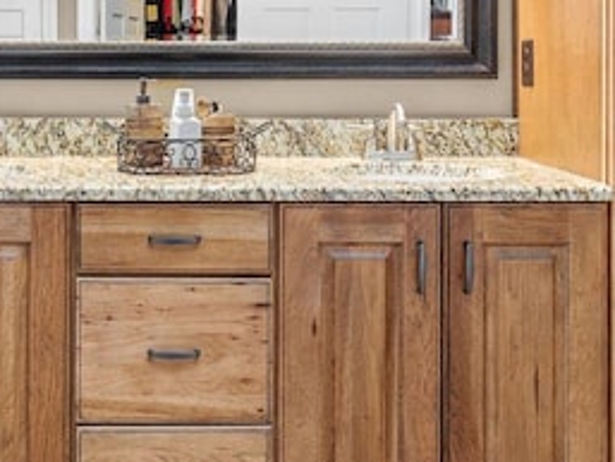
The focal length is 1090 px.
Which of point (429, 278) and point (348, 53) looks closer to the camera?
point (429, 278)

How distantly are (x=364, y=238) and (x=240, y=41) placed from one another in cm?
74

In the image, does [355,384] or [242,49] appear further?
[242,49]

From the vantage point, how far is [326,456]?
2.20 m

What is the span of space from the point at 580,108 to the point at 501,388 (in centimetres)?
61

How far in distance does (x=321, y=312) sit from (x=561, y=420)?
0.52 meters

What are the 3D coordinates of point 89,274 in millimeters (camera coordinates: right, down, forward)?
(-426, 85, 2119)

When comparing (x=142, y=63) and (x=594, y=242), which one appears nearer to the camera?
(x=594, y=242)

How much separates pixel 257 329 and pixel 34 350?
17.2 inches

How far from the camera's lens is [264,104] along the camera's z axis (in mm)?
2689

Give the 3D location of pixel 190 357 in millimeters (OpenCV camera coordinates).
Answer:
(-230, 246, 2145)

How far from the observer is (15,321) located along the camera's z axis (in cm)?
211

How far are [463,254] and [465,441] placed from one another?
366 mm

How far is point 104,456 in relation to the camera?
84.8 inches

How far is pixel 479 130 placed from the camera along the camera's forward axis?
107 inches

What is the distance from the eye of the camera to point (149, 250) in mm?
2127

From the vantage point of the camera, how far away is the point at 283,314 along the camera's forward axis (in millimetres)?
2158

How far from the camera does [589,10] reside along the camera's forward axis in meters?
2.28

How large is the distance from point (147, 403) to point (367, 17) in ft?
3.67

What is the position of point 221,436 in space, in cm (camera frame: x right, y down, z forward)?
(-17, 40, 217)

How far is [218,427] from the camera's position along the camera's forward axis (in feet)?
7.13
